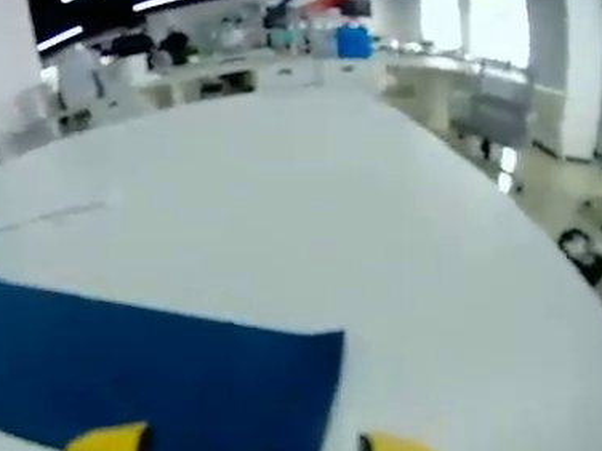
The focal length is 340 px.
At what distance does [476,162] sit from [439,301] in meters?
2.489

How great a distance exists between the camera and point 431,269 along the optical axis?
8.94 inches

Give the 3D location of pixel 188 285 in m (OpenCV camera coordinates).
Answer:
(-0.079, 0.042, 0.224)

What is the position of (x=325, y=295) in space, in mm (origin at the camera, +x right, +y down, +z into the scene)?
(16, 44, 210)

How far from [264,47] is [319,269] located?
6.404 metres

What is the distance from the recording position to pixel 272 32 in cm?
522.0

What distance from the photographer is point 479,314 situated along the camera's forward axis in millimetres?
188

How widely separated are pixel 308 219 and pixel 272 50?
5.881 metres

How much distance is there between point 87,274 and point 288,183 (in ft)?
0.723

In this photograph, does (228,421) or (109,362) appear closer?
(228,421)

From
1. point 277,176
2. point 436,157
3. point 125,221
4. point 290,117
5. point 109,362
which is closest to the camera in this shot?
point 109,362

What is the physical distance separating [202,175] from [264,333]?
0.267m

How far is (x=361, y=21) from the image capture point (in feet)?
14.720

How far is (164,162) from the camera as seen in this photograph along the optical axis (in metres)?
0.463

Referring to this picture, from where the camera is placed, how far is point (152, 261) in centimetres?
25.1

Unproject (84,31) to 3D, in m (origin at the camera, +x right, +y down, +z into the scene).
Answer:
(-3.585, -3.712, 4.331)

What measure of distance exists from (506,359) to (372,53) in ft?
8.132

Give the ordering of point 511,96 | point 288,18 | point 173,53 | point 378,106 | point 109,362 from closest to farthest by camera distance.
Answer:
point 109,362, point 378,106, point 511,96, point 173,53, point 288,18

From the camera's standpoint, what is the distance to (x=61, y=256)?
270mm

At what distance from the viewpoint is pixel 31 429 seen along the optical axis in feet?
0.380

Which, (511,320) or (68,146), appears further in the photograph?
(68,146)

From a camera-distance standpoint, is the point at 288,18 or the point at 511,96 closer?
the point at 511,96

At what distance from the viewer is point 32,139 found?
2266 millimetres
